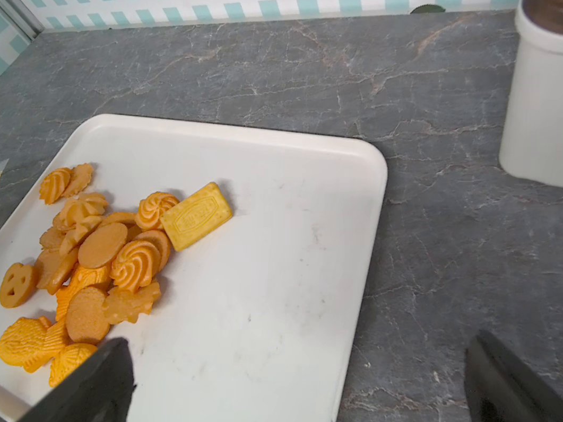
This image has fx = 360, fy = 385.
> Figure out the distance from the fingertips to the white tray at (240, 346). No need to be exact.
18 centimetres.
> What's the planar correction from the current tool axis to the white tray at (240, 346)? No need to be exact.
4 centimetres left / 14 centimetres down.
